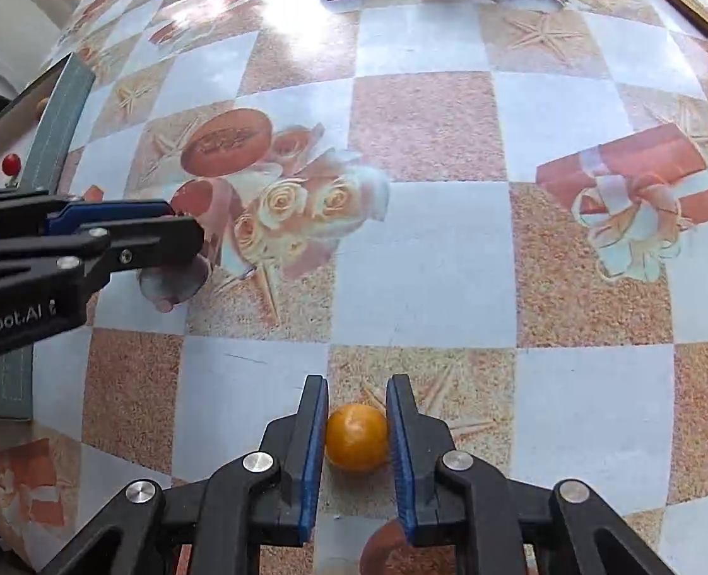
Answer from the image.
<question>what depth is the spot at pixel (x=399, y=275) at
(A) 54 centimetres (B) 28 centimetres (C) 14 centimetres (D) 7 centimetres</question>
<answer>C</answer>
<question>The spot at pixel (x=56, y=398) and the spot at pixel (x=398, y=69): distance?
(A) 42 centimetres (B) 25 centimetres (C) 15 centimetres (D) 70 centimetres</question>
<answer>B</answer>
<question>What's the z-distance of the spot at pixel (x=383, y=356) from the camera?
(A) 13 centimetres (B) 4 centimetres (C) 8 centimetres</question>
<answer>A</answer>
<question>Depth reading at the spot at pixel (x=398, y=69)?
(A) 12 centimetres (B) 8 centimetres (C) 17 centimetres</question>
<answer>C</answer>
